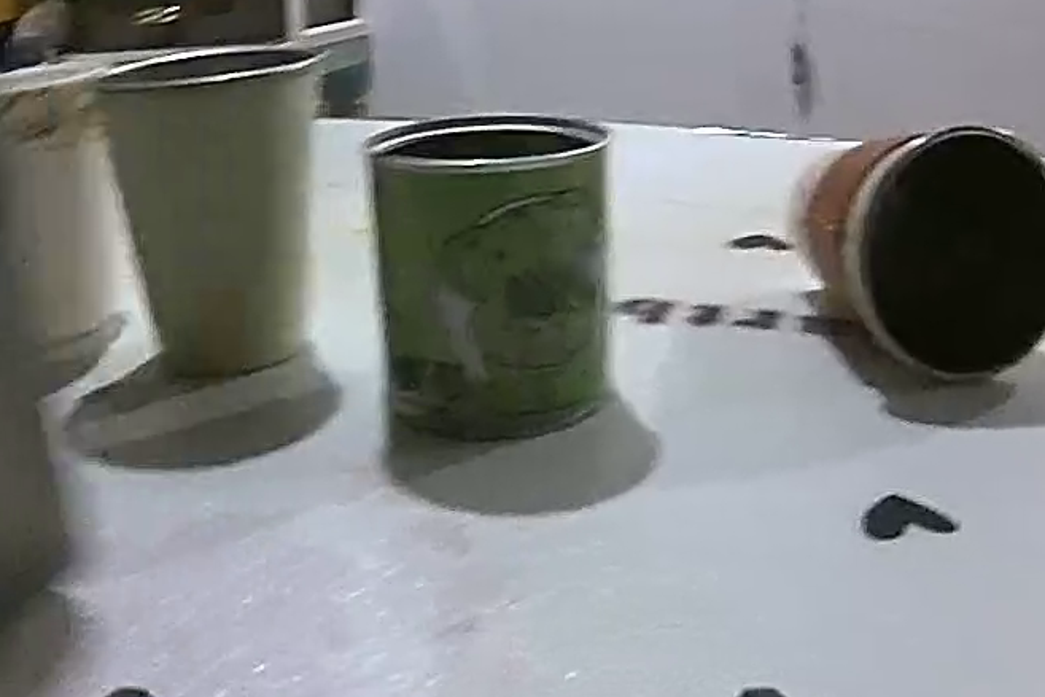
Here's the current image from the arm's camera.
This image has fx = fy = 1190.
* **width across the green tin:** 6.5 cm.
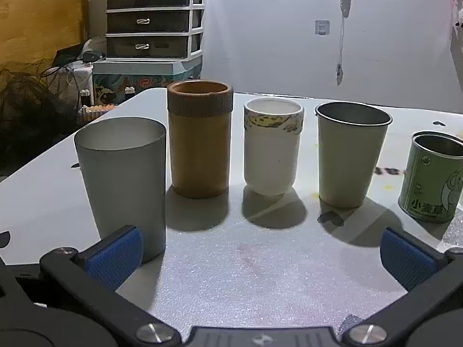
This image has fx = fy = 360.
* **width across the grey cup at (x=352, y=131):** 6.5 cm.
